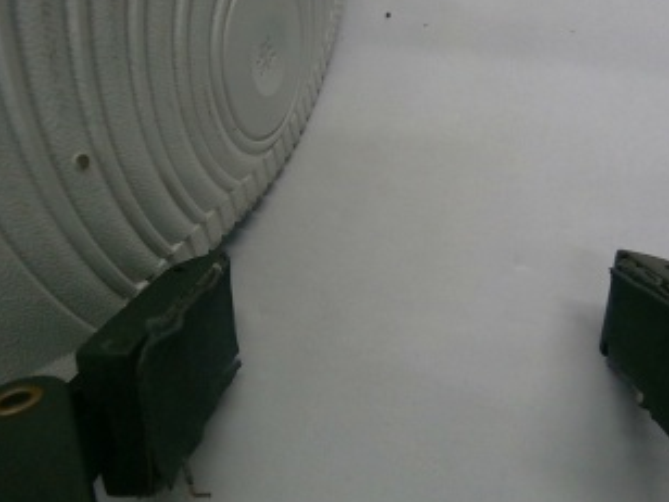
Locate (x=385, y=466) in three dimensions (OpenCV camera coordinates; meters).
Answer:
(0.010, 0.043, 0.093)

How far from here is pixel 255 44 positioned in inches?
3.96

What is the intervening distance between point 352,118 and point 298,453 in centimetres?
9.1

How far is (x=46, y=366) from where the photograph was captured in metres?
0.08

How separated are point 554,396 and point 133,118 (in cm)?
9.5

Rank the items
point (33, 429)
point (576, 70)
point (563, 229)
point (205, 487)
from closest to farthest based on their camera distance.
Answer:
point (33, 429)
point (205, 487)
point (563, 229)
point (576, 70)

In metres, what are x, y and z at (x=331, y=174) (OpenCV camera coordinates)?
(-0.001, -0.021, 0.129)

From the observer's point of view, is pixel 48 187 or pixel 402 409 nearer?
pixel 48 187

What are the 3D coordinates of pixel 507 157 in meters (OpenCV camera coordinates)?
(0.048, -0.026, 0.126)

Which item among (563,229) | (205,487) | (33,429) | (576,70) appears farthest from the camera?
(576,70)

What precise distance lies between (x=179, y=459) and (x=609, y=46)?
16.4 cm

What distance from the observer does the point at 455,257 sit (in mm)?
113

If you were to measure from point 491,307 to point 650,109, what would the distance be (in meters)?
0.08

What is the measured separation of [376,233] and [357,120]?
0.128 ft

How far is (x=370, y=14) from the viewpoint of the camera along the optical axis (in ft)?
0.53

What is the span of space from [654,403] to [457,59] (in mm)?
114

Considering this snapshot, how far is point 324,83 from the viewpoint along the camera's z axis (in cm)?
14.7

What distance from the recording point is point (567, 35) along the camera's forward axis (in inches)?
5.80

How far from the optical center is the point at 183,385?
69mm

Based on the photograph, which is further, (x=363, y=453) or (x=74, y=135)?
(x=363, y=453)

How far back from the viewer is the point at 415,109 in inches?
5.44

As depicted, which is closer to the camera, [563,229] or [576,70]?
[563,229]

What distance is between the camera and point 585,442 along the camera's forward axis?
9.0cm
